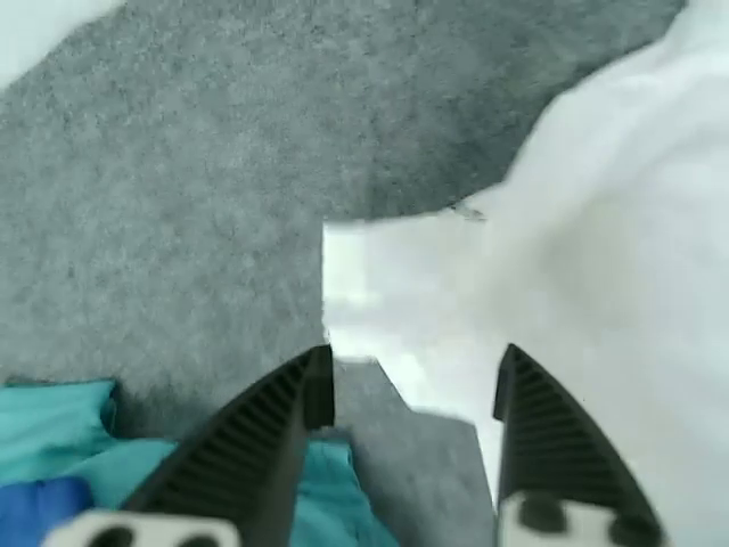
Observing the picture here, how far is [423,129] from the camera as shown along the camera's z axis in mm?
244

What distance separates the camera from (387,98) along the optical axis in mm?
250

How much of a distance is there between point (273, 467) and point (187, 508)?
0.016 metres

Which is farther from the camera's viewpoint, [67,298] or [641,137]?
[67,298]

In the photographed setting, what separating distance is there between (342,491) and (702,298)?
17.0cm

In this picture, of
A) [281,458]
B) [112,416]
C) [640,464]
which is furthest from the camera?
[112,416]

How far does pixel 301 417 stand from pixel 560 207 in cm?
15.9

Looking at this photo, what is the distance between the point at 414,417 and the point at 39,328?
213 millimetres

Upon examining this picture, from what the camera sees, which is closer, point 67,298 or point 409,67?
point 409,67

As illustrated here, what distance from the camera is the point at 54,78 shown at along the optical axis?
0.298 metres

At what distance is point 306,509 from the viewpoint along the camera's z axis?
7.98 inches

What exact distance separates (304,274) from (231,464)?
0.166 meters

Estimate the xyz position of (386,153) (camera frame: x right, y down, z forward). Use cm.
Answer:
(1.2, -5.8, 24.7)

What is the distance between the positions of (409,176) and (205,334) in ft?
0.425

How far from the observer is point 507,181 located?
0.232 m

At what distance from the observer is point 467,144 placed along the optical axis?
0.782 ft

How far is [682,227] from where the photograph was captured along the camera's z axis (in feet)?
0.685

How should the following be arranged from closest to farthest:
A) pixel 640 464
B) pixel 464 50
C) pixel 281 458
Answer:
pixel 281 458, pixel 640 464, pixel 464 50

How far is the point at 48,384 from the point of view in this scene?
283mm

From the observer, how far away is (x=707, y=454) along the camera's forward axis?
0.669 ft

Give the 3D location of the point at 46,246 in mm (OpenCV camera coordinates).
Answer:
(-178, -16, 291)

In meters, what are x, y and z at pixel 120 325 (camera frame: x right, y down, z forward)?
(-0.129, 0.027, 0.275)

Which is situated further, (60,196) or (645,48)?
(60,196)
